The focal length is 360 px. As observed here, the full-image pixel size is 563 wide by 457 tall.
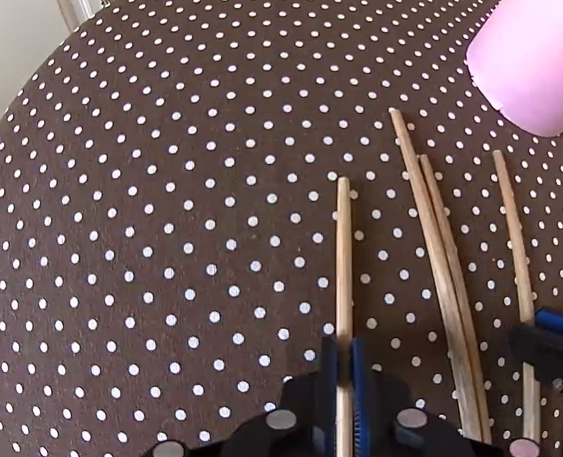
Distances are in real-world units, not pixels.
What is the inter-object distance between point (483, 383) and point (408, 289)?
0.167 feet

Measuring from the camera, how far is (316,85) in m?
0.161

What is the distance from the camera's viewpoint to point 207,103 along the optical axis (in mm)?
154

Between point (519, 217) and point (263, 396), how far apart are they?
0.463ft

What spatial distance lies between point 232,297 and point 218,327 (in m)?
0.012

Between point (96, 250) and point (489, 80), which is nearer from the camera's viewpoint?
point (96, 250)

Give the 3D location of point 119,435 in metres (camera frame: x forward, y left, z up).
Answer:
(0.110, 0.064, -0.074)

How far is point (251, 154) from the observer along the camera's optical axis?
0.483 ft

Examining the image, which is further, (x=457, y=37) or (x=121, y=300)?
(x=457, y=37)

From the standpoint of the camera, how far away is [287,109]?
0.156 metres

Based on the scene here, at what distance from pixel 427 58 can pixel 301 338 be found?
0.526 ft

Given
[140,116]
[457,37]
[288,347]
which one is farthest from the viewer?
[457,37]

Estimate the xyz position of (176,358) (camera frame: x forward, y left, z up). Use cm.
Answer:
(12.1, 3.9, -4.6)

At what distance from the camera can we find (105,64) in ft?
0.524

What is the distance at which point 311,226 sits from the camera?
0.139 m

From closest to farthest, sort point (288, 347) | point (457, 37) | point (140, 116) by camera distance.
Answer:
point (288, 347)
point (140, 116)
point (457, 37)

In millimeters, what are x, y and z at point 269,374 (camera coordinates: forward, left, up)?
(121, 5, -51)

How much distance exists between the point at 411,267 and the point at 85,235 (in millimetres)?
132

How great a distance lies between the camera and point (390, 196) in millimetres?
145

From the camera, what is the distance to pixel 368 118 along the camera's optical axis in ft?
0.515

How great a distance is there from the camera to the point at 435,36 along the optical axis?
0.183 m

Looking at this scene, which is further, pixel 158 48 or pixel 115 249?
pixel 158 48
